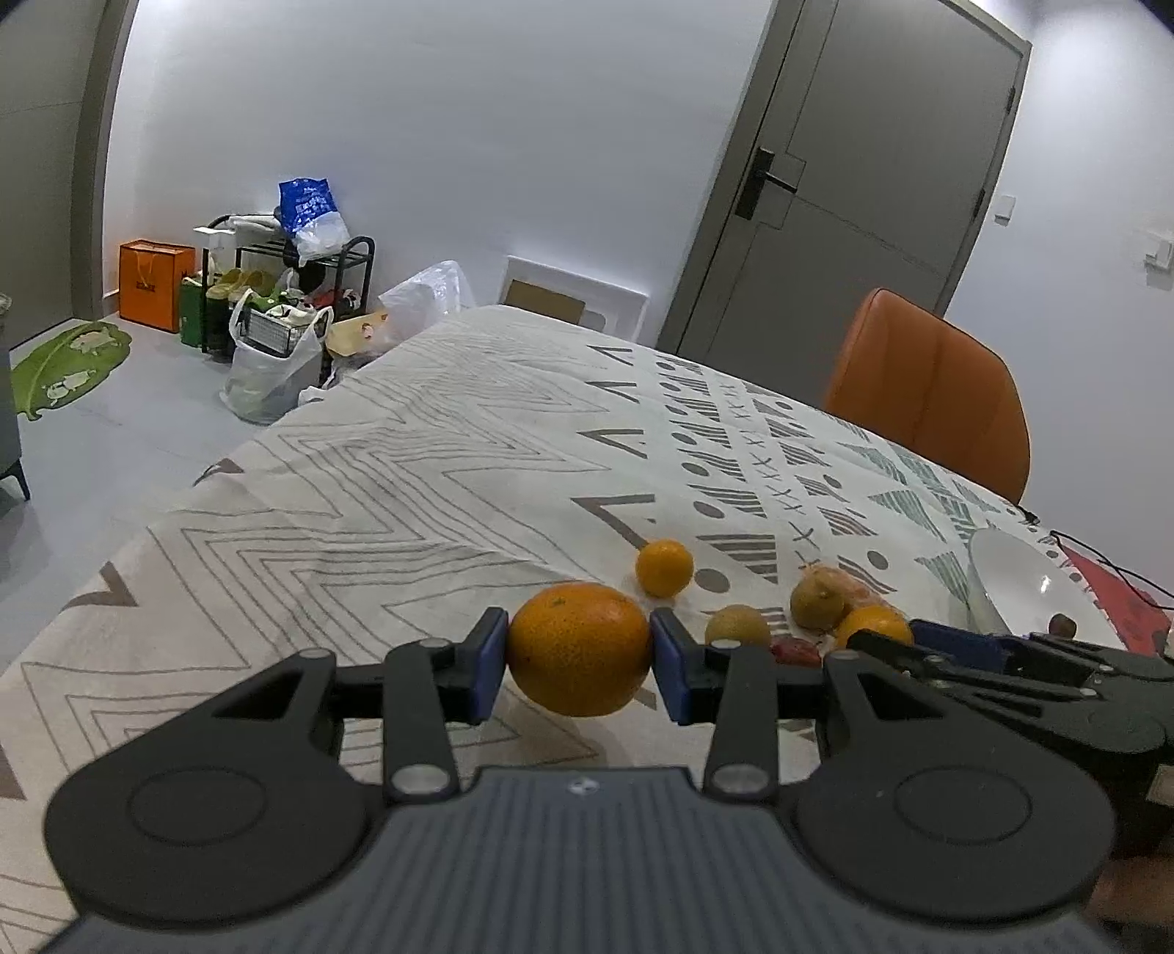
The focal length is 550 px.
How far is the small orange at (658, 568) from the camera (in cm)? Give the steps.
True size: about 2.5 cm
Endpoints: (635, 568), (693, 568)
Size in pixels = 693 - 635 = 58 px
Depth = focal length * true size / size in pixels = 550 * 2.5 / 58 = 23.7 cm
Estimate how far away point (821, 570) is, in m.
0.26
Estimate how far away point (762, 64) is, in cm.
119.6
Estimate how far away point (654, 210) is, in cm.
149.8
